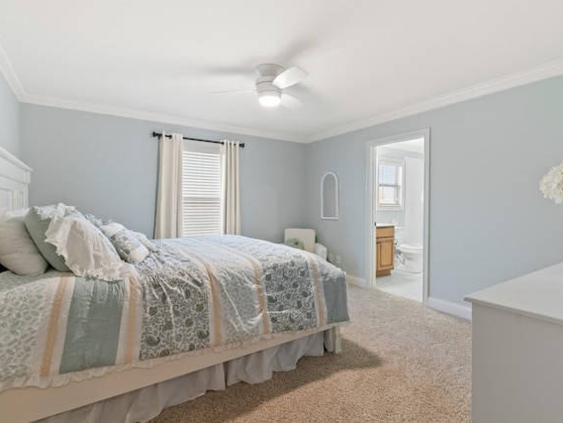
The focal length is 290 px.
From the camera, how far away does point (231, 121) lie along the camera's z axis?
4.20m

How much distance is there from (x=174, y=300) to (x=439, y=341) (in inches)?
89.4

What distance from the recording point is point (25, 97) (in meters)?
3.25

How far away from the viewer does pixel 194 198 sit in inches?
166

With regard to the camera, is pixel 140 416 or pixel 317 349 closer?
pixel 140 416

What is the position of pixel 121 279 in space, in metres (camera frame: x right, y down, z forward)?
(-0.89, 0.38, 1.65)

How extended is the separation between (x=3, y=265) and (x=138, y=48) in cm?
174

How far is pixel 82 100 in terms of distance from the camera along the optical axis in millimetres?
3426

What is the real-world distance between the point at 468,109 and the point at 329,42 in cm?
183

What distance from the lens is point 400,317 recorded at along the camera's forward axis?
306 centimetres

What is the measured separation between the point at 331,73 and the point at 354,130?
1755 mm

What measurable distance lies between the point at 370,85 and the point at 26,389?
130 inches

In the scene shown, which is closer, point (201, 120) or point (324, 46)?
point (324, 46)

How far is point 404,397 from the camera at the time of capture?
5.88 feet

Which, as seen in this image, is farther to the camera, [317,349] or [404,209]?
[404,209]

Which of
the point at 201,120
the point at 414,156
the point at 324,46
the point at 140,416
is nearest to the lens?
the point at 140,416

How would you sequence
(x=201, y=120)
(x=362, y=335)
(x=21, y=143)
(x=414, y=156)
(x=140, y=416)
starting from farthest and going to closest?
1. (x=414, y=156)
2. (x=201, y=120)
3. (x=21, y=143)
4. (x=362, y=335)
5. (x=140, y=416)

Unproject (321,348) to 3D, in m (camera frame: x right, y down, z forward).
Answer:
(0.32, 1.11, 2.34)

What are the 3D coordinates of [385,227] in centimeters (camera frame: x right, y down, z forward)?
(172, 26, 470)

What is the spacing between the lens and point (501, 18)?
179cm

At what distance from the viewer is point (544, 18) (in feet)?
5.84

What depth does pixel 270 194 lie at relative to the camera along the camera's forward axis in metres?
4.87

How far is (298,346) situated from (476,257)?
209 cm
